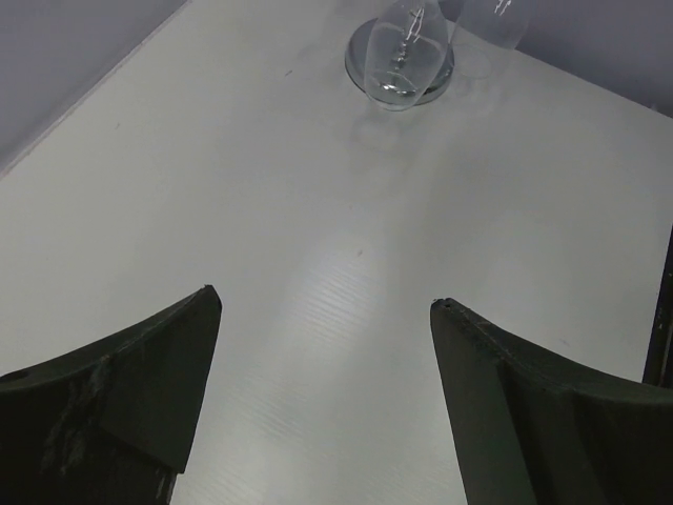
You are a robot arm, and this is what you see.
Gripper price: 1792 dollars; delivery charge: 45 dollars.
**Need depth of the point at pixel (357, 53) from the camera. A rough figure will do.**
The depth is 56 cm.

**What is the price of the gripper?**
The gripper's price is 1792 dollars.

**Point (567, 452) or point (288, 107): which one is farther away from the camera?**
That would be point (288, 107).

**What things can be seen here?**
Two dark gripper fingers, a pale surface, clear glass-like objects and a round, shiny base are in view.

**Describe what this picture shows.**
Two dark gripper fingers reach over a mostly bare, pale surface, with clear glass-like objects and a round, shiny base near the far edge.

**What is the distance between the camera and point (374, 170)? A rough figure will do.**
The camera is 49 cm from point (374, 170).

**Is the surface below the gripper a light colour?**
Yes, the surface is a pale whitish grey.

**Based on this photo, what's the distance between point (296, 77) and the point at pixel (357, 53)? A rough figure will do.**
Just about 10 cm.

